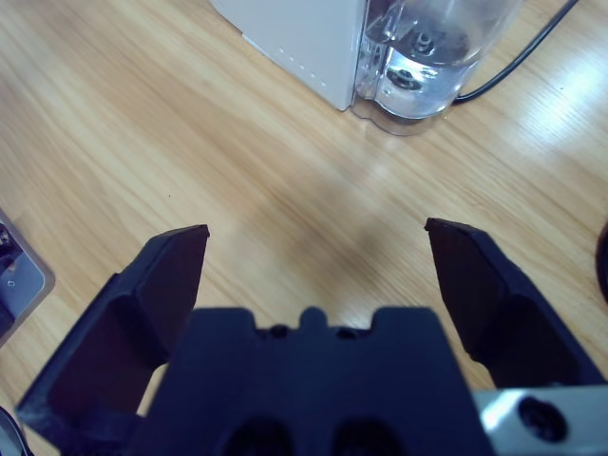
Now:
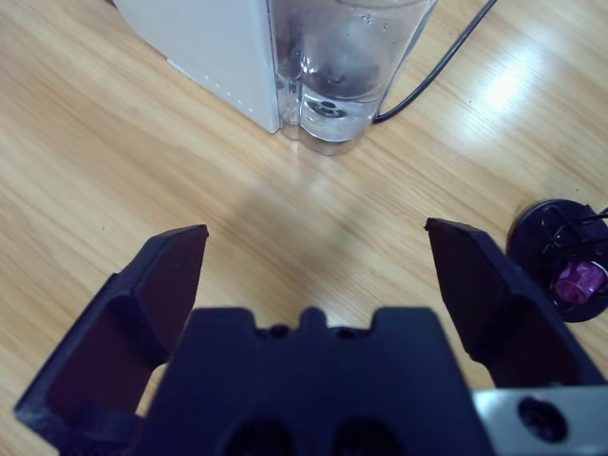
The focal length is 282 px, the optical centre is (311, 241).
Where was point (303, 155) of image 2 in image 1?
[371, 135]
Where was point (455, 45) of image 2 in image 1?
[546, 28]
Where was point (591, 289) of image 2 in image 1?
out of view
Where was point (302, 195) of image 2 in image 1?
[368, 177]
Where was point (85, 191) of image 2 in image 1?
[155, 159]
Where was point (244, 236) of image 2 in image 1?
[304, 214]
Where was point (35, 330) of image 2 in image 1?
[96, 288]
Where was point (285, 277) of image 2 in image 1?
[343, 261]
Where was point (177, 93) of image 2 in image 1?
[248, 68]
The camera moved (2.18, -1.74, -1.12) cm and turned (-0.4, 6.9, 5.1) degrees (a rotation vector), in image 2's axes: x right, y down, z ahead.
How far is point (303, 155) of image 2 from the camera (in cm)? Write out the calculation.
In image 1: (371, 135)
Lens distortion: small
Without the rotation = (371, 135) rotated by (0.4, -6.9, -5.1) degrees = (327, 131)
Disparity in x = 327 − 303 = 24 px
Pixels from centre = 327 − 311 = 16 px
Depth = (focal length × move right − pixels from centre × move ahead) / disparity = (282 × 2.18 − 16 × (-1.12)) / 24 = (614.76 − (-17.92)) / 24 = 632.68 / 24 = 26.4 cm
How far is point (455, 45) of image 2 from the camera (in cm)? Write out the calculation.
In image 1: (546, 28)
Lens distortion: too large to triangulate
Depth by eye ≈ 28.1 cm
